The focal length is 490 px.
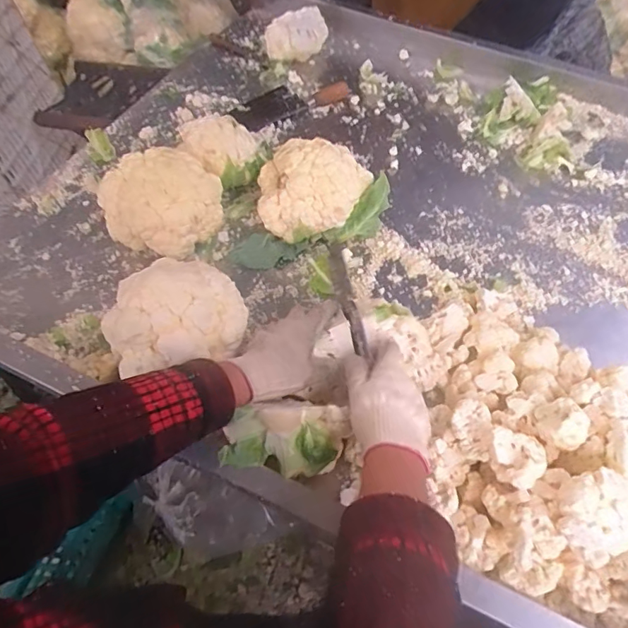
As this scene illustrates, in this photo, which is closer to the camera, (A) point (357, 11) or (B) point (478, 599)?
(B) point (478, 599)

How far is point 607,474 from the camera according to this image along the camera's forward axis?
484mm

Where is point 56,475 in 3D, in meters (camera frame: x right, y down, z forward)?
(-0.201, 0.126, 0.382)

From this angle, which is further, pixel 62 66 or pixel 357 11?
pixel 62 66

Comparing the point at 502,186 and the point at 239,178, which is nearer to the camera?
the point at 239,178

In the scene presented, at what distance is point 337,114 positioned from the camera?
3.341 feet

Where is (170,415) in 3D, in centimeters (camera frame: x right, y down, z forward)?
(-13.6, 9.7, 46.4)

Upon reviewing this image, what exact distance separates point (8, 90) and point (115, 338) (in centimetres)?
76.5

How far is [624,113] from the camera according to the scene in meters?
1.02

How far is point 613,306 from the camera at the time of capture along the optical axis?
771 millimetres

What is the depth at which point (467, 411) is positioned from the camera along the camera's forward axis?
0.58 m

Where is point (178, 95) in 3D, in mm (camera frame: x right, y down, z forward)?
(-278, -449, 1002)

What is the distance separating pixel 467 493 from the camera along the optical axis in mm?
568

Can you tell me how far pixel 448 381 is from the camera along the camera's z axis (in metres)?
0.66

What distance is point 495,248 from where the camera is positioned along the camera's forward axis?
82.7cm

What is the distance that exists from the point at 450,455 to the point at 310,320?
0.759 feet

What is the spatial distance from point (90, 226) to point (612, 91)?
42.35 inches

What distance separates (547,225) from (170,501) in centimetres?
77.2

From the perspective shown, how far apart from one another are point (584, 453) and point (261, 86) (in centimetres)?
91.2

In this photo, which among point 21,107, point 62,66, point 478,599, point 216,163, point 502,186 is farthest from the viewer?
point 62,66

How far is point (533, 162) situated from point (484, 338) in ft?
1.57

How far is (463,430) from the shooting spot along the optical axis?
1.897 ft

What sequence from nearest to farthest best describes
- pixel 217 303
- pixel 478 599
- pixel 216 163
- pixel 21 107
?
pixel 478 599 < pixel 217 303 < pixel 216 163 < pixel 21 107
